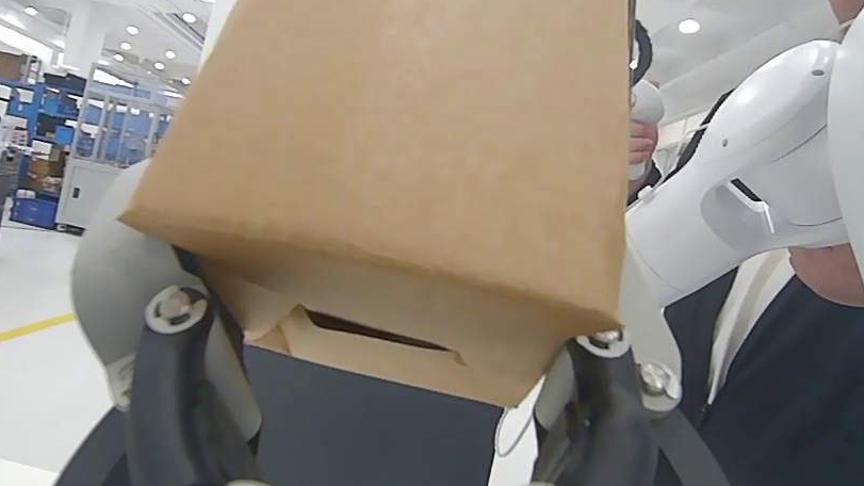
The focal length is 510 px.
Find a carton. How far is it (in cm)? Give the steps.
Location: (392, 161)
Edges: (189, 97), (623, 205)
Apparent size = √((623 - 189)² + (205 - 97)²) = 447 px
Physical size ≈ 8.3 cm
Distance from the camera = focal length × physical size / apparent size = 510 × 8.3 / 447 = 9.5 cm
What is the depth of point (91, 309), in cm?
8.8
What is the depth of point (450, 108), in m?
0.097
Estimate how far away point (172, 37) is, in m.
6.270
